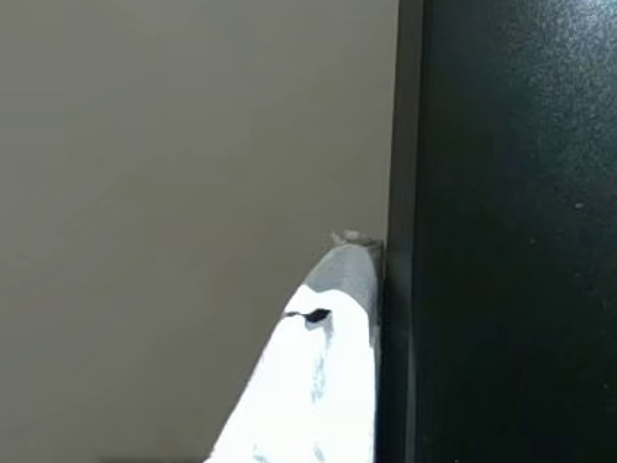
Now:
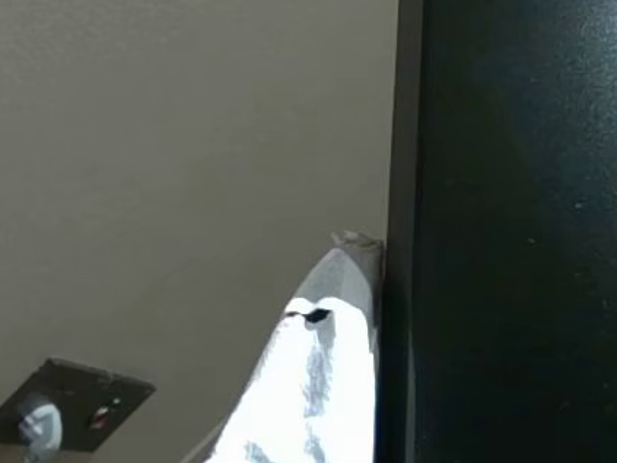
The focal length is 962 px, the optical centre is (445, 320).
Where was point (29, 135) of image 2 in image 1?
[46, 279]
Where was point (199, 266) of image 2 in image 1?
[231, 352]
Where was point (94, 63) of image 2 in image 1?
[90, 206]
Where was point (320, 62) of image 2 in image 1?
[303, 151]
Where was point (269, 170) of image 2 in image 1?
[278, 254]
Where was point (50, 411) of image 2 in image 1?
out of view
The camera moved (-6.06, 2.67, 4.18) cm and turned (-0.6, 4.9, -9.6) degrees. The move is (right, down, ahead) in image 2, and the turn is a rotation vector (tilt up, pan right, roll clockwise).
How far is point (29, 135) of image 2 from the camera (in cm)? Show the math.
In image 1: (46, 279)
Lens distortion: small
Corrected for the turn = (46, 279) rotated by (0.6, -4.9, 9.6) degrees = (-40, 191)
Shift in x = -40 - 29 = -69 px
Pixels from centre = -40 - 445 = -485 px
Depth = (focal length · move right - pixels from centre · move ahead) / shift = (962 · (-6.06) - (-485) · 4.18) / (-69) = (-5829.72 - (-2027.3)) / (-69) = -3802.42 / (-69) = 55.1 cm
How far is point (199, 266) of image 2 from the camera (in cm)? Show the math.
In image 1: (231, 352)
Lens distortion: small
Corrected for the turn = (231, 352) rotated by (0.6, -4.9, 9.6) degrees = (142, 299)
Shift in x = 142 - 199 = -57 px
Pixels from centre = 142 - 445 = -303 px
Depth = (focal length · move right - pixels from centre · move ahead) / shift = (962 · (-6.06) - (-303) · 4.18) / (-57) = (-5829.72 - (-1266.54)) / (-57) = -4563.18 / (-57) = 80.1 cm
